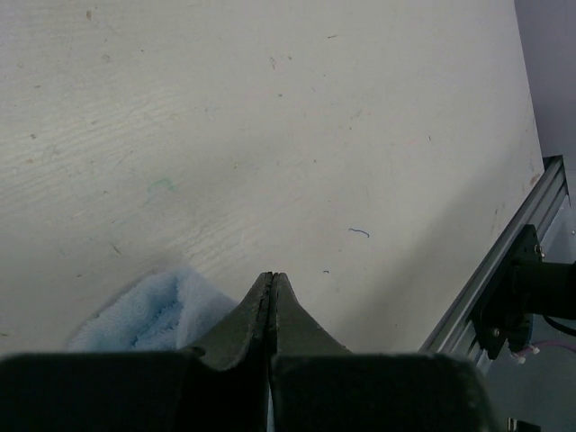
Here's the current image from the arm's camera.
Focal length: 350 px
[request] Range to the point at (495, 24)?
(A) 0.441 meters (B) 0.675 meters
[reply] A
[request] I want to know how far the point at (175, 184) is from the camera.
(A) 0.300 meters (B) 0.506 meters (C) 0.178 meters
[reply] C
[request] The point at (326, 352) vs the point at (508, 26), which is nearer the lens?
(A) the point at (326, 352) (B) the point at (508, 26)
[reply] A
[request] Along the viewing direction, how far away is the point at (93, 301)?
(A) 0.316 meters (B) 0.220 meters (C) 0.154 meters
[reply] C
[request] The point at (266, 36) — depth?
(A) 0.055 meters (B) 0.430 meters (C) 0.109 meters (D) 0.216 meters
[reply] D
